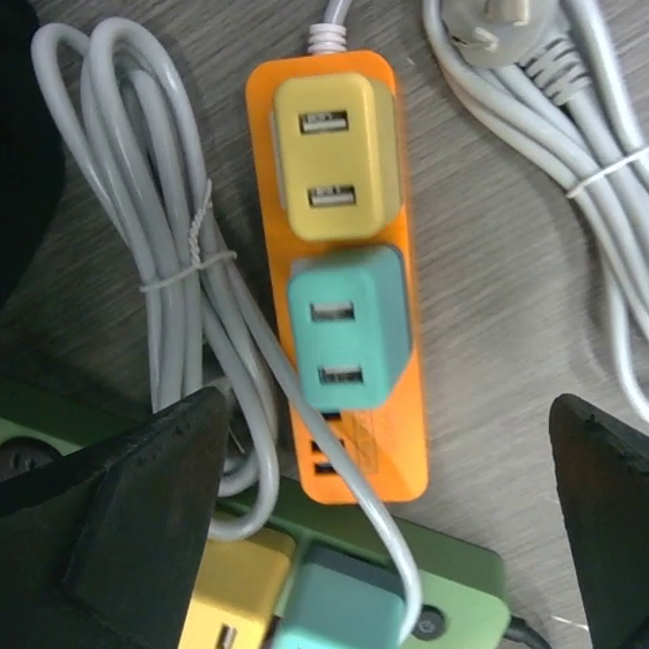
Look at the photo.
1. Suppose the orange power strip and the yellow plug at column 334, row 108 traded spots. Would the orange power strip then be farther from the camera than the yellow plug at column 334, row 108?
No
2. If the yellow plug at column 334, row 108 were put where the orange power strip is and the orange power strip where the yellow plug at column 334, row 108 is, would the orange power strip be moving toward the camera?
Yes
